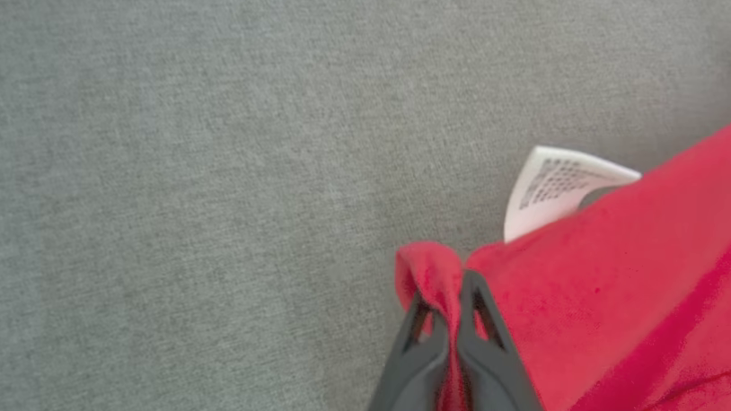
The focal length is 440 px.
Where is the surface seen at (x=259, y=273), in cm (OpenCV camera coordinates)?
(-3.8, 2.5, 16.4)

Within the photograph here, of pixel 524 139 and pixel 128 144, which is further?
pixel 524 139

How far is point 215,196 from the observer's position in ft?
0.557

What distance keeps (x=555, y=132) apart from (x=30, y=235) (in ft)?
0.692

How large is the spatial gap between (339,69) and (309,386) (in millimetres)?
128

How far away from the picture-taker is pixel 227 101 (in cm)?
18.2

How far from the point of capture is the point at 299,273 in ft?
0.544

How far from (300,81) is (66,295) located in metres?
0.112

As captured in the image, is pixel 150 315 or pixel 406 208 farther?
pixel 406 208

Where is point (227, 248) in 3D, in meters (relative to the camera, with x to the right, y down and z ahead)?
(-0.048, 0.016, 0.165)

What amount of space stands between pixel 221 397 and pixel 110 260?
0.059 meters

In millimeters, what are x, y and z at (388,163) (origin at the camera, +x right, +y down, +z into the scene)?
(10, -17, 185)

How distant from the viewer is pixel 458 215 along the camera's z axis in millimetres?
183

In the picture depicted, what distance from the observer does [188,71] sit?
184 millimetres

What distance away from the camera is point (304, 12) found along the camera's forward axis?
0.661 ft

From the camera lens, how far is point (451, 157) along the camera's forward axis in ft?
0.625

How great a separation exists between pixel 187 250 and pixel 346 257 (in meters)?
0.055

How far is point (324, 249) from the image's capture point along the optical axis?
17.0 centimetres

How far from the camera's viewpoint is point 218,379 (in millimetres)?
152

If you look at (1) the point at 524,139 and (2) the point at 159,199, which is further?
(1) the point at 524,139

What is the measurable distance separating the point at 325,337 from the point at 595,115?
0.172 meters
